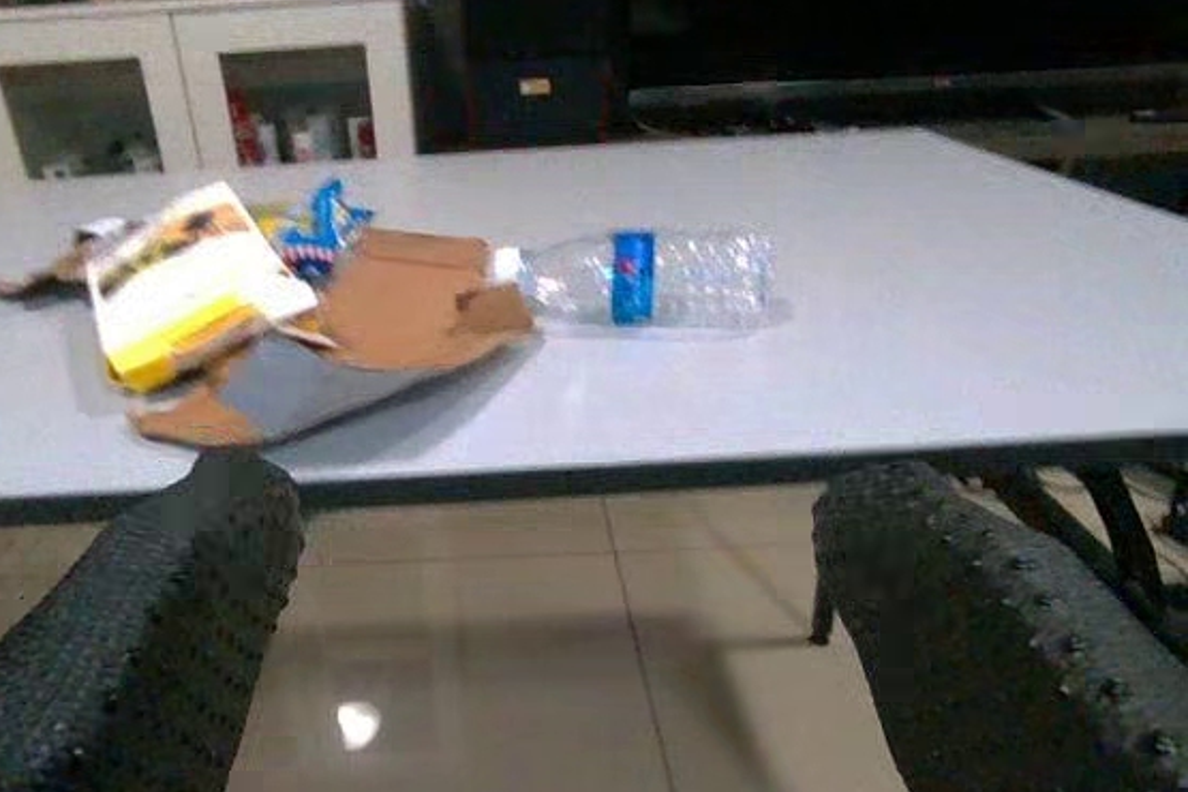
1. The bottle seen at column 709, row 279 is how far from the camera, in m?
0.462m
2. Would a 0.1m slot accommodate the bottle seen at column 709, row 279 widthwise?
yes
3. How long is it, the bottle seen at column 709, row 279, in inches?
5.5in
